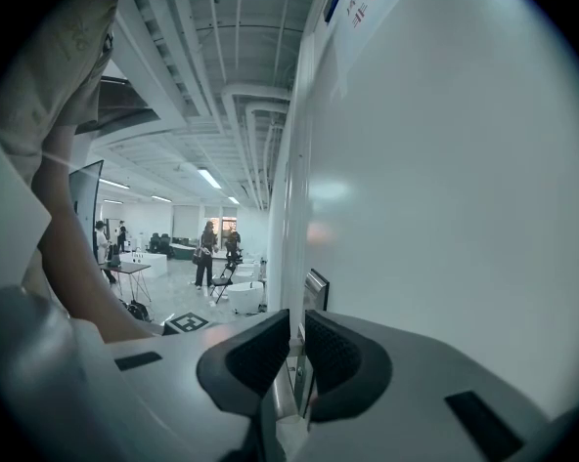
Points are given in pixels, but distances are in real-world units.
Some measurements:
As the crow flies, the spot at 240,218 to the spot at 423,171 is 168.3 in.
As the crow flies, the spot at 185,131 to the spot at 329,279 is 85.7 in.
As the crow flies, the spot at 169,234 to the spot at 348,251 is 201.1 in.
In this photo, of the spot at 240,218 and the spot at 423,171, the one closer to the camera is the spot at 423,171.
